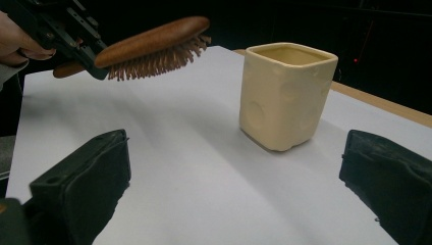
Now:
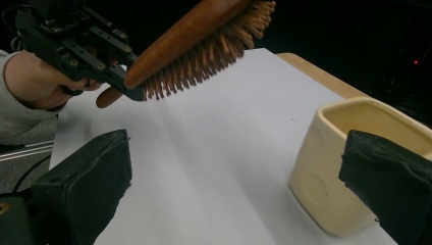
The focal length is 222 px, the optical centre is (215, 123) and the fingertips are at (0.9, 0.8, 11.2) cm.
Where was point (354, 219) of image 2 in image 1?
[288, 130]
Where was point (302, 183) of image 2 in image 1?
[246, 114]
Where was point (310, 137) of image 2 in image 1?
[246, 72]
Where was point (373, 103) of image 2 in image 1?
[291, 46]
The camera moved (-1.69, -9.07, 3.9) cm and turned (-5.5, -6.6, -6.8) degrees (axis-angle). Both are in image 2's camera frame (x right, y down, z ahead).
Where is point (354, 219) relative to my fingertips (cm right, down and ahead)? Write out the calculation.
Same point in image 1: (288, 130)
Lens distortion: small
With the camera's turn undone = (288, 130) rotated by (5.5, 6.6, 6.8) degrees = (317, 119)
Shift in y = 119 - 219 = -100 px
Pixels from centre = 119 - 123 = -4 px
Depth = (focal length · move down - pixels from centre · move ahead) / shift = (222 · (-9.07) - (-4) · 3.9) / (-100) = (-2013.54 - (-15.6)) / (-100) = -1997.94 / (-100) = 20.0 cm
Right of the camera ≈ 12.7 cm
Down from the camera ≈ 8.8 cm
From the fingertips = (right, down, depth) - fingertips = (12.7, 8.8, 20.0) - (0.9, 0.8, 11.2) = (11.8, 8.0, 8.8) cm
Is that point where the fingertips would close? no
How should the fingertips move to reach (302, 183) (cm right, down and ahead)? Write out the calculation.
Same point in image 1: (246, 114)
Lens distortion: small
With the camera's turn undone = (246, 114) rotated by (5.5, 6.6, 6.8) degrees = (275, 97)
Shift in y = 97 - 183 = -86 px
Pixels from centre = 97 - 123 = -26 px
Depth = (focal length · move down - pixels from centre · move ahead) / shift = (222 · (-9.07) - (-26) · 3.9) / (-86) = (-2013.54 - (-101.4)) / (-86) = -1912.14 / (-86) = 22.2 cm
Right of the camera = (x - centre x) · depth / focal length = (302 - 215) · 22.2 / 222 = 8.7 cm
Down from the camera = (y - centre y) · depth / focal length = (183 - 123) · 22.2 / 222 = 6.0 cm
From the fingertips = (right, down, depth) - fingertips = (8.7, 6.0, 22.2) - (0.9, 0.8, 11.2) = (7.8, 5.2, 11.0) cm
Is that point where the fingertips would close? no
